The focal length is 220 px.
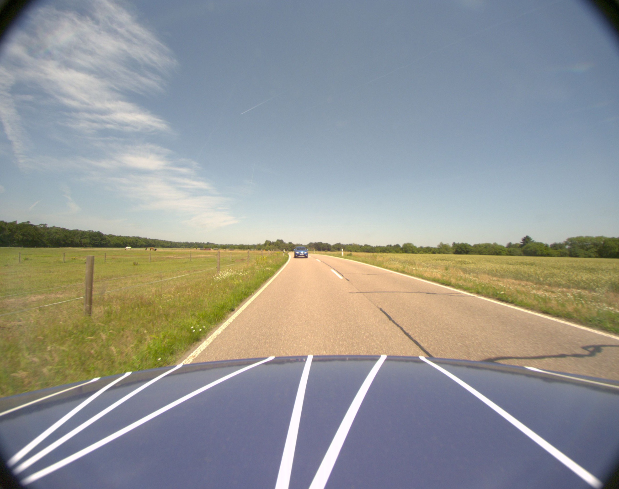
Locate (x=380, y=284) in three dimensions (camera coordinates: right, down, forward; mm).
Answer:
(2871, 1550, 8913)

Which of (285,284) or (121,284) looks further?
(121,284)

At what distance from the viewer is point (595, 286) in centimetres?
955

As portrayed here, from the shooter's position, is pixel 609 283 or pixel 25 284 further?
pixel 25 284

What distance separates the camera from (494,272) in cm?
1503

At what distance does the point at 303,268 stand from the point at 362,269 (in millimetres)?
4084

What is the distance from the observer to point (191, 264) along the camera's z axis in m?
27.9

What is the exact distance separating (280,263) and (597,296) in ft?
53.1

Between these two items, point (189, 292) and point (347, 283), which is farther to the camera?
point (347, 283)

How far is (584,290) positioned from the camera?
967 cm

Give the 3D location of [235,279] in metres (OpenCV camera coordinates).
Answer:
(-3.54, 1.52, 10.22)

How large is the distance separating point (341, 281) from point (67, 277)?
19.8 m

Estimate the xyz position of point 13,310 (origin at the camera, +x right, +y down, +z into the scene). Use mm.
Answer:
(-9711, 2083, 7105)

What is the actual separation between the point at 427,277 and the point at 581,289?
7.00 metres

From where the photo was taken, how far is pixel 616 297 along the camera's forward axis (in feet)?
27.3

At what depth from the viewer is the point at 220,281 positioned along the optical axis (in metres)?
9.04

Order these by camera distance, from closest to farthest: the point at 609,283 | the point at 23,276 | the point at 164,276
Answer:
the point at 609,283
the point at 164,276
the point at 23,276

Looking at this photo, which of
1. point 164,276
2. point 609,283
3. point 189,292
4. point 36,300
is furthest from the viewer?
point 164,276

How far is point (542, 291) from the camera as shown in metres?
10.0

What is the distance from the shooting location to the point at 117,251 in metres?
78.7

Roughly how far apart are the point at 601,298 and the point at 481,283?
14.2 ft

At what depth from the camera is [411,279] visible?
34.2 feet

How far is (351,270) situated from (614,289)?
11.6 metres
